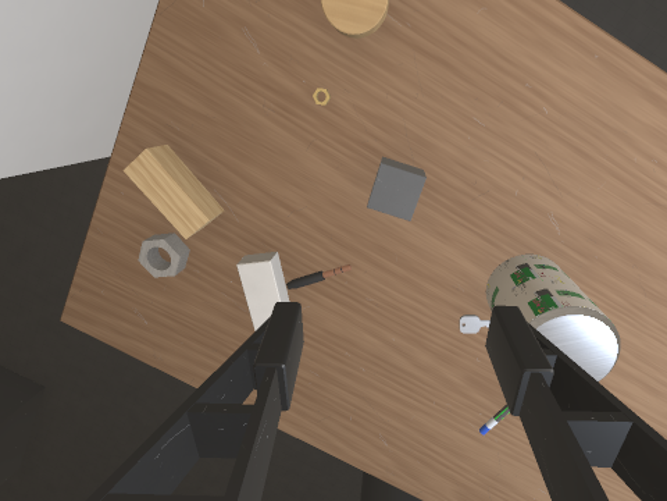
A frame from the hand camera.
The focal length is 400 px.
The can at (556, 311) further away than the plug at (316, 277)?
No
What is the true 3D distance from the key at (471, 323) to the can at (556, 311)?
132 mm
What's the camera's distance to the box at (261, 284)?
392 mm
